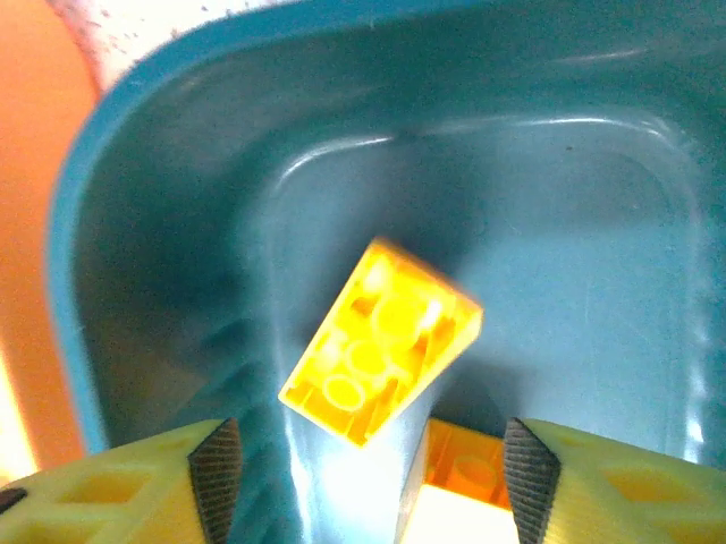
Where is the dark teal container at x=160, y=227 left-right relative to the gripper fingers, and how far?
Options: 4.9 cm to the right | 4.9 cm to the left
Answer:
4.9 cm to the left
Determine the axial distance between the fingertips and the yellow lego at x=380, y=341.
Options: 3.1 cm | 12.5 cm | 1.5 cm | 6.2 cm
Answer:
3.1 cm
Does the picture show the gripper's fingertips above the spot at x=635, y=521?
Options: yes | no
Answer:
yes
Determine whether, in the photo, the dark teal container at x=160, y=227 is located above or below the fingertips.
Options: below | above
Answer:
above
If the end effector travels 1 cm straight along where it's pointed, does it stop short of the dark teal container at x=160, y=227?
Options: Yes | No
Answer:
Yes
